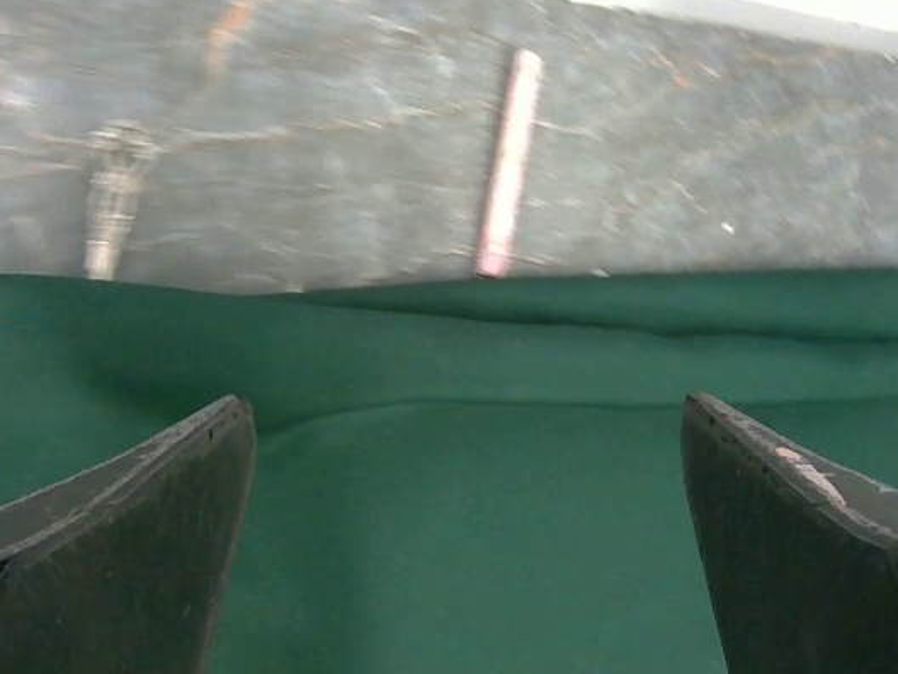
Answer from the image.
Say whether the cloth located at <465, 591> is less than 38 centimetres from the pincer tips. Reply YES or NO.
Answer: YES.
